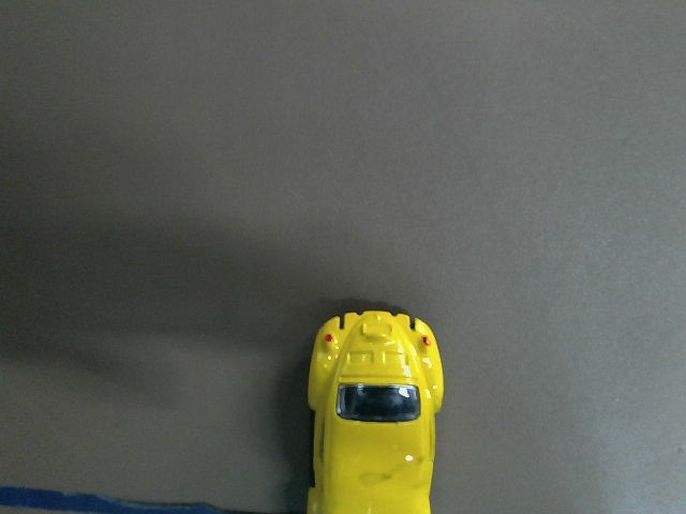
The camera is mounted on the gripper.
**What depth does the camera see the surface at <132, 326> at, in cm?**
18.6 cm

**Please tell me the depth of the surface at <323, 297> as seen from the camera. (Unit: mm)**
182 mm

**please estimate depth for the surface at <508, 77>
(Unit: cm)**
16.2 cm

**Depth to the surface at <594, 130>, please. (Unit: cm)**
16.6 cm

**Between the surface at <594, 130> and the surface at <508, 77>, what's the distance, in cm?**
3.4 cm

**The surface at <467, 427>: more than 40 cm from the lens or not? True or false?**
false

